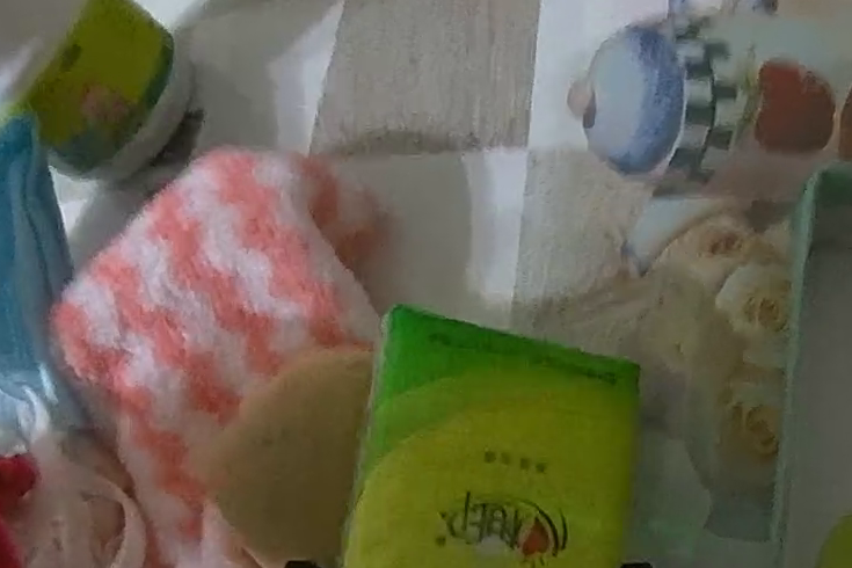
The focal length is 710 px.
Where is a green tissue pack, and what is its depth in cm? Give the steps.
Position in the image: (494, 481)
Edges: (356, 497), (623, 534)
Size in pixels = √((623 − 356)² + (534 − 497)²) = 270 px
Actual size ≈ 4.3 cm
Depth = focal length × actual size ÷ size in pixels = 710 × 4.3 ÷ 270 = 11.3 cm
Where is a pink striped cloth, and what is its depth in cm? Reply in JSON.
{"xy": [230, 277], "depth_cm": 14.6}
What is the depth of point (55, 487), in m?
0.14
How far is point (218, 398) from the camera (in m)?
0.15
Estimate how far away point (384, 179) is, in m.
0.18
